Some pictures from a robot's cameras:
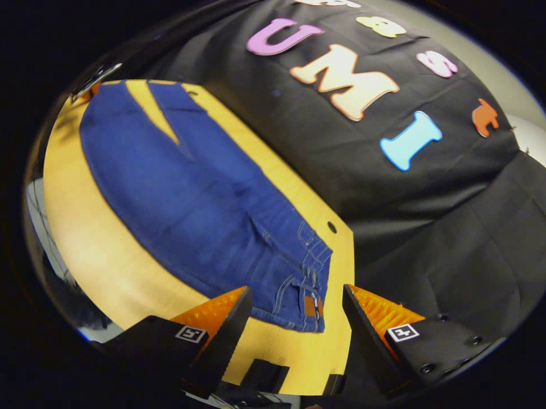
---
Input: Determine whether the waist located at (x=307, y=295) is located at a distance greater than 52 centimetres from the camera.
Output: no
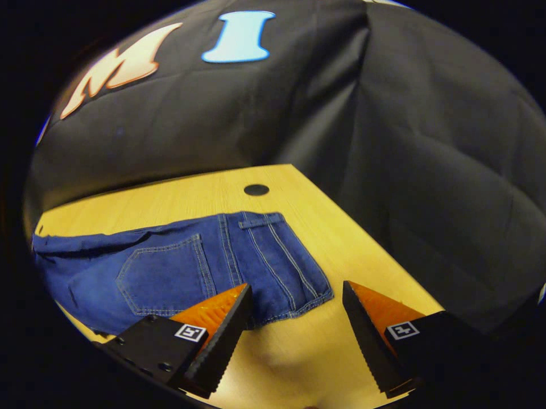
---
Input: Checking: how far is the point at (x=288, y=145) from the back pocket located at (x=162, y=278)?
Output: 51.1 centimetres
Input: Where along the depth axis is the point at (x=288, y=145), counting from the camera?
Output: 53.6 centimetres
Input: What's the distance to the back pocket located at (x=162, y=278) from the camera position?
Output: 16.6 centimetres
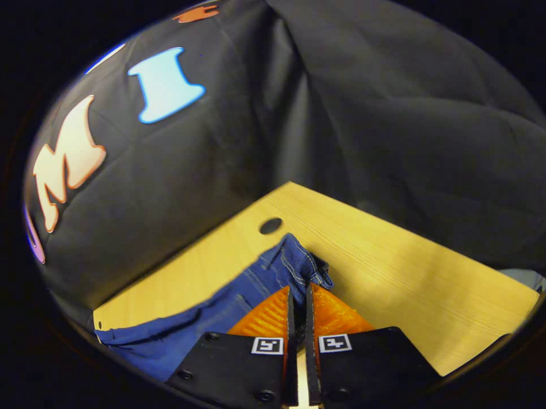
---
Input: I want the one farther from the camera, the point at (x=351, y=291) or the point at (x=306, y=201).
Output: the point at (x=306, y=201)
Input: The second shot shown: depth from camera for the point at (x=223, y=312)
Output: 9.6 centimetres
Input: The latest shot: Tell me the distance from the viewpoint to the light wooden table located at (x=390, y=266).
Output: 19.1 centimetres
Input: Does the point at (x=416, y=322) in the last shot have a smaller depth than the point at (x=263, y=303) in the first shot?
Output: yes
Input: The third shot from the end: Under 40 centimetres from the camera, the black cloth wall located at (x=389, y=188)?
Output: no
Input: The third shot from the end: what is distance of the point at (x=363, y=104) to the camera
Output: 47.4 centimetres
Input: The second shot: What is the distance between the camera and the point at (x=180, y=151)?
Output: 37.2 centimetres
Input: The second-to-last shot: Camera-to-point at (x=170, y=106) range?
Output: 28.9 centimetres
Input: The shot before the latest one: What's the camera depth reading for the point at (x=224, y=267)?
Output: 19.0 centimetres
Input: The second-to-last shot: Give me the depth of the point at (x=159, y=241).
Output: 21.8 centimetres
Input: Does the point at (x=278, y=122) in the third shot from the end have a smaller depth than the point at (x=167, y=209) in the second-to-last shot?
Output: no
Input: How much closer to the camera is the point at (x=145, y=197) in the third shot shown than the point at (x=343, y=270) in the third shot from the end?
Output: 15.5 centimetres
